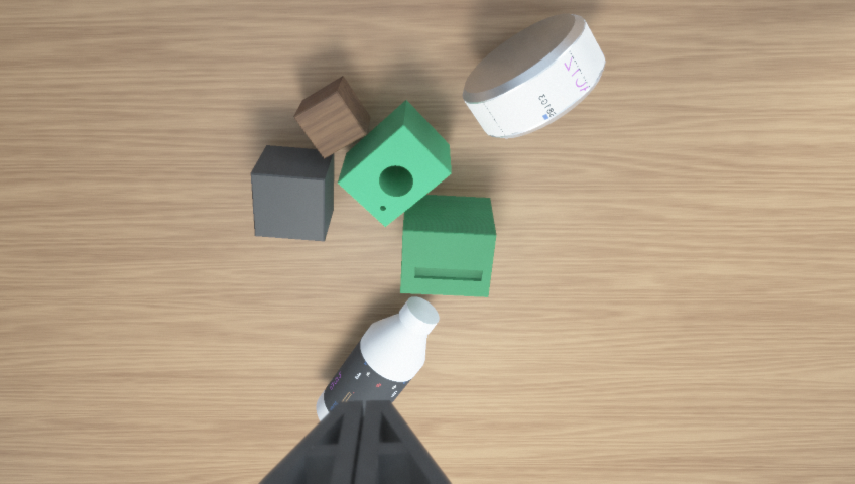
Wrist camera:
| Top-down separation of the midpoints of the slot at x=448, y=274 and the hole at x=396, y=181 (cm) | 8.0 cm |
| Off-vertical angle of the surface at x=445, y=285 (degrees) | 90° |
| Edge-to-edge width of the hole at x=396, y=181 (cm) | 2.3 cm |
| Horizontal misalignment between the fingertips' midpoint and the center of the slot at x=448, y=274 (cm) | 16.8 cm |
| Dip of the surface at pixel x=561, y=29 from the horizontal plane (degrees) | 90° |
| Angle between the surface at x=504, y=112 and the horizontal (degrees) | 31° |
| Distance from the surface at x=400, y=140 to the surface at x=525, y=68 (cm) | 9.5 cm |
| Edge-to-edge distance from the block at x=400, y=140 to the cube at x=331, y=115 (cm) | 0.8 cm |
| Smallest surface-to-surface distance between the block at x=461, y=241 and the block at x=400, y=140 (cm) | 0.7 cm |
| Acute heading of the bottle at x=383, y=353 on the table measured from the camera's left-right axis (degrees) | 59° |
